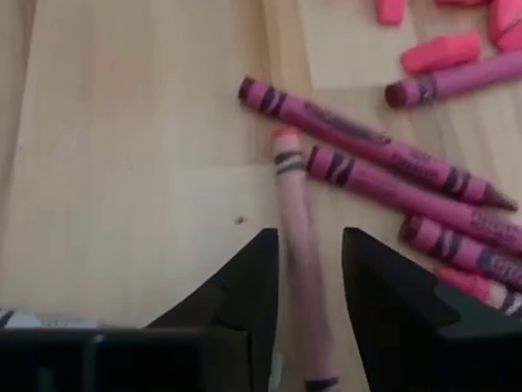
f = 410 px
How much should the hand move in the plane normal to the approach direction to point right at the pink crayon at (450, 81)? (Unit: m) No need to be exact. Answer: 0.05m right, then 0.04m up
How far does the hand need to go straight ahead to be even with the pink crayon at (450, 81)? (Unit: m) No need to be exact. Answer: 0.04m
